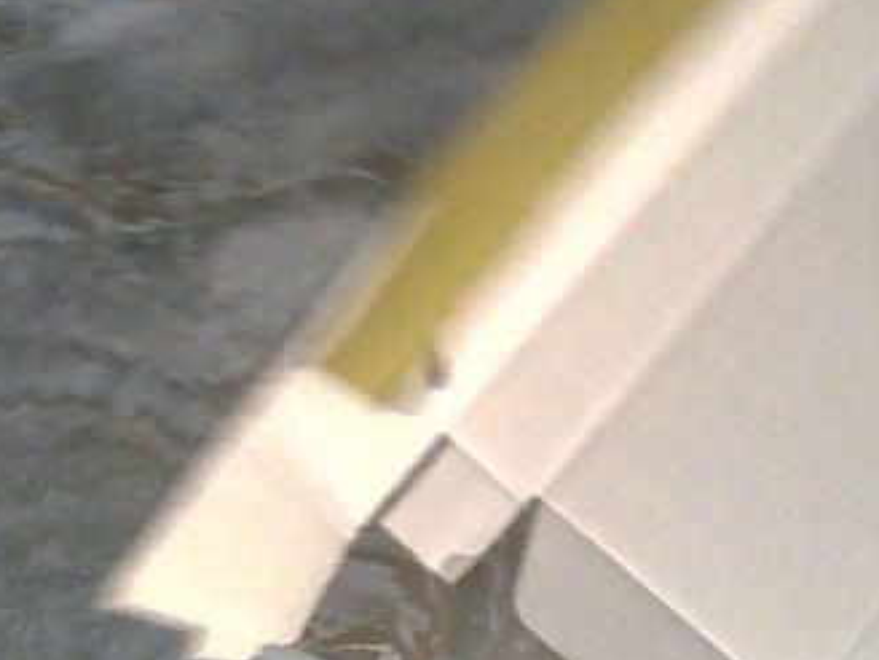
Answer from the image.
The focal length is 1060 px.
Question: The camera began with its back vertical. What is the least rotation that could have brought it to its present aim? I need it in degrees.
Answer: Approximately 68 deg

